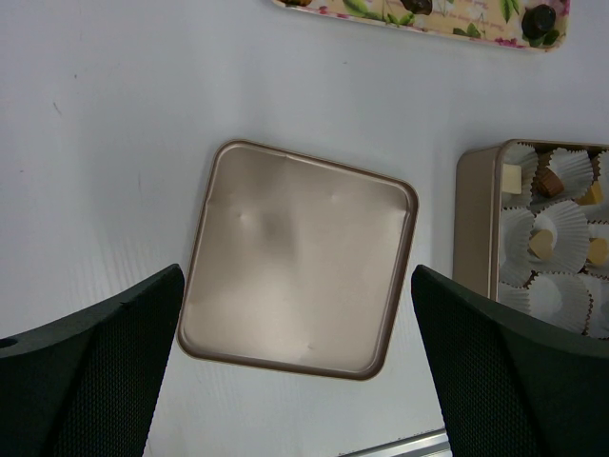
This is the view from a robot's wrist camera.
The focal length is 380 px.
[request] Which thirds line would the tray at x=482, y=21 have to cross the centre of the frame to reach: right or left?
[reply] Left.
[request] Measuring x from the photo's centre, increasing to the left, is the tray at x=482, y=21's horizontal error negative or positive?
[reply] Negative.
